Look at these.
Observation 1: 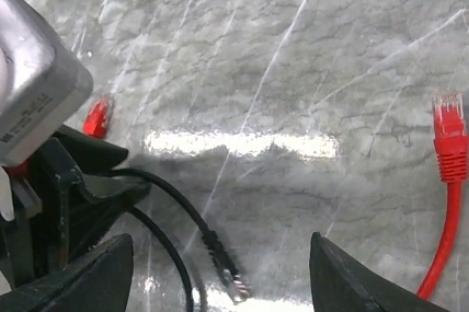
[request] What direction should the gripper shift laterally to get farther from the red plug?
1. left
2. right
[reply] 1. left
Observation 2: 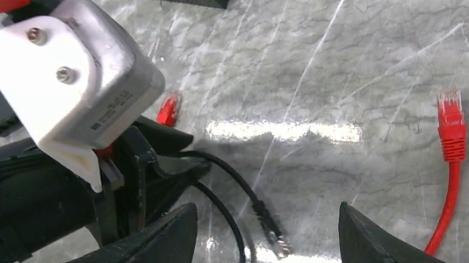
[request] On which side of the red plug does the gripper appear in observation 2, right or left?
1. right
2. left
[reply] 2. left
